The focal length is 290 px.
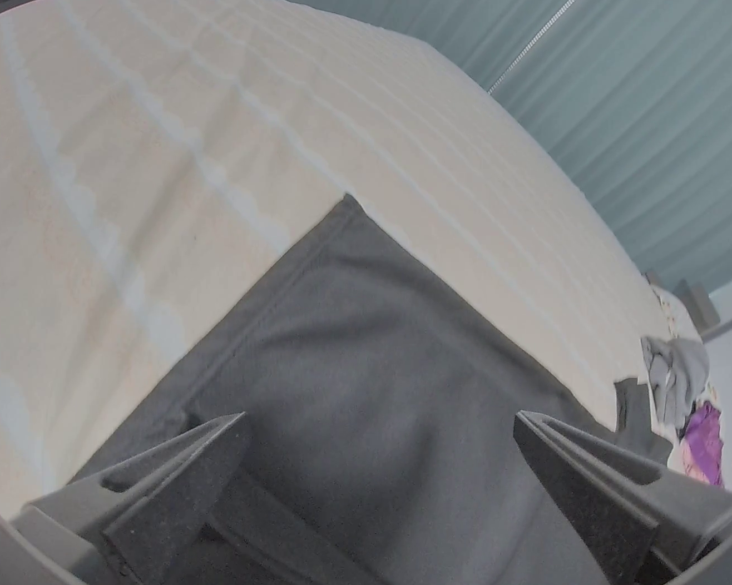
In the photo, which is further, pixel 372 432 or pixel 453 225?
pixel 453 225

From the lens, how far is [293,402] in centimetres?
12.1

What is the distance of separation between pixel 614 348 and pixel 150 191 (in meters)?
0.564

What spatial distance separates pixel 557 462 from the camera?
0.212 feet

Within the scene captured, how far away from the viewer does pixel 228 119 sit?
0.182 m

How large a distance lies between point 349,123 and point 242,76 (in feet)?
0.366

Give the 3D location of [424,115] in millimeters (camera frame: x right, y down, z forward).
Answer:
(83, -257, 372)

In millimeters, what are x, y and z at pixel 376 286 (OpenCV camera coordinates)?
(6, -3, 171)

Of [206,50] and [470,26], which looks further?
[470,26]

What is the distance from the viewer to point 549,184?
584 mm

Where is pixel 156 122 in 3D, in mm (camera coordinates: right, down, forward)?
(-141, -111, 149)

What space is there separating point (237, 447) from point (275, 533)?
39mm

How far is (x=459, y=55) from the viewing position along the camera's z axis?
3.703 feet

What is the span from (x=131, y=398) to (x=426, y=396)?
0.461ft

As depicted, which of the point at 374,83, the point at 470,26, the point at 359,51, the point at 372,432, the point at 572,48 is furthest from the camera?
the point at 470,26

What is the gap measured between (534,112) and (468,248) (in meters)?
1.398

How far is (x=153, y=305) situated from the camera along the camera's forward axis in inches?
4.41

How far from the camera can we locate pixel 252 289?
138mm

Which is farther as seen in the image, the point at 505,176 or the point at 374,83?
the point at 505,176

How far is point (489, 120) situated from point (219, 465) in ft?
2.582

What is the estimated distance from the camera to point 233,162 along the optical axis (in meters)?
0.167

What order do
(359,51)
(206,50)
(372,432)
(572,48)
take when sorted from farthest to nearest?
(572,48), (359,51), (206,50), (372,432)

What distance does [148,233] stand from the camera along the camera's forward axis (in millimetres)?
123
